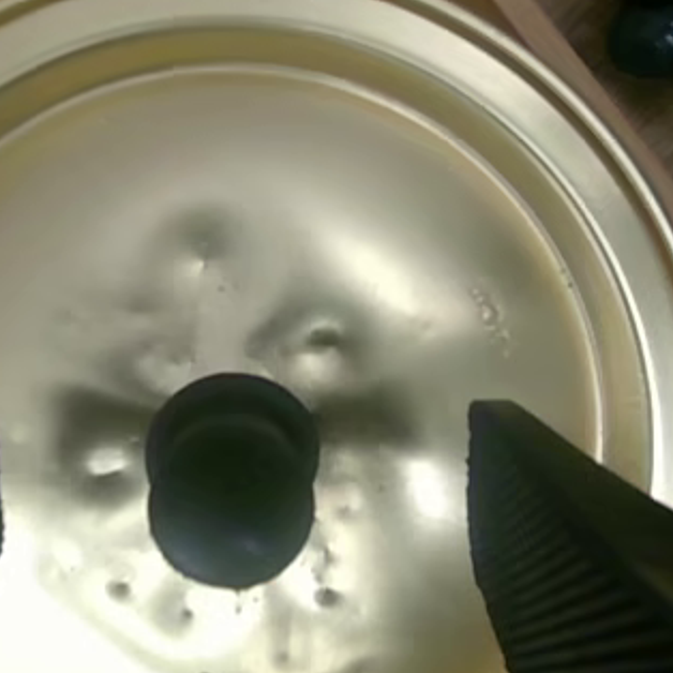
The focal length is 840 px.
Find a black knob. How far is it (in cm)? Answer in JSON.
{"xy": [232, 476], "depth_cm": 11.3}
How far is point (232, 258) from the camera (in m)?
0.143
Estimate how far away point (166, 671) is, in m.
0.140
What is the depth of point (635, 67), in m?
0.193
